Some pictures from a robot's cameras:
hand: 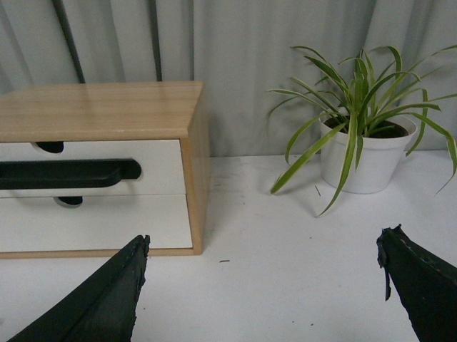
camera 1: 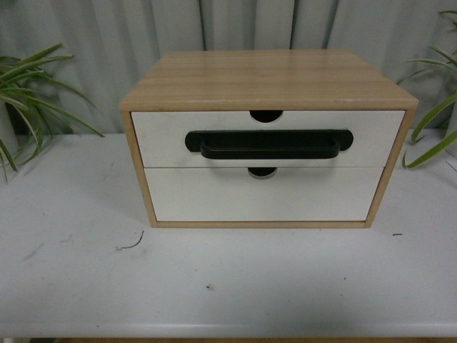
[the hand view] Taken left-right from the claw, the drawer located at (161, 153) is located 9.1 cm left.
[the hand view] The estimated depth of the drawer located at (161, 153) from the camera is 34.4 cm.
